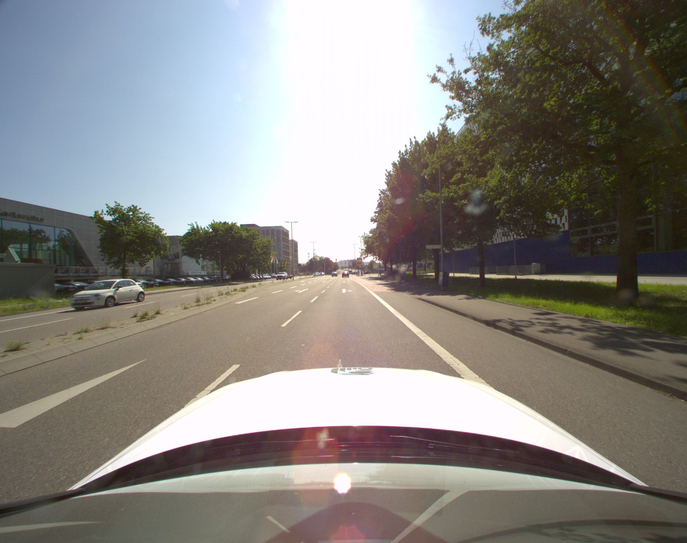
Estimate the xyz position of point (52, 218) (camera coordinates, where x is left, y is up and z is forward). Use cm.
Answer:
(4141, 715, 3602)

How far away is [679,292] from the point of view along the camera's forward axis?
11.3 m

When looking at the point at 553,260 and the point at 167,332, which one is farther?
the point at 553,260

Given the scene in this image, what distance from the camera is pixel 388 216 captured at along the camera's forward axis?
89.2 ft

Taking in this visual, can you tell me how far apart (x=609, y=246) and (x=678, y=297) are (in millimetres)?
40753

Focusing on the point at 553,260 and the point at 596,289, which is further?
the point at 553,260

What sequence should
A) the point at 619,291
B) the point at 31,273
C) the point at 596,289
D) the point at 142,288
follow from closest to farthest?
the point at 619,291 < the point at 596,289 < the point at 142,288 < the point at 31,273

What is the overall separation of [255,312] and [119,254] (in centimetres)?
2508

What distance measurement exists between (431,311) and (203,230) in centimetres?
4426

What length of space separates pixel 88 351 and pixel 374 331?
5966 millimetres

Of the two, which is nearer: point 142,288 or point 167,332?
point 167,332

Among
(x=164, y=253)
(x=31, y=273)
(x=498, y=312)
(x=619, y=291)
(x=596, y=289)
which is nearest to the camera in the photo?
(x=498, y=312)

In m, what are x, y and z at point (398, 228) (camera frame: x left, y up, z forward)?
(-6.09, 4.92, 31.15)

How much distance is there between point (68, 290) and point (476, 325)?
32.9m

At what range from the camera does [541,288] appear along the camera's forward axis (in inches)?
630

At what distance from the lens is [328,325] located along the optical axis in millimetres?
7212

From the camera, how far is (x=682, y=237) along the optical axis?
29250 millimetres

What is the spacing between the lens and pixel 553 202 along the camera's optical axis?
15.5 metres

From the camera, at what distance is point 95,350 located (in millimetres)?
5117

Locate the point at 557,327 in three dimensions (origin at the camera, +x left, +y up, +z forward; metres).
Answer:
(-4.78, -1.30, 5.87)

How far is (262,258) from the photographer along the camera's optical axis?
5909 cm

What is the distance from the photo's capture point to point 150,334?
6.47 metres

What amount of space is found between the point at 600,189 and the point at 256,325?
54.8ft
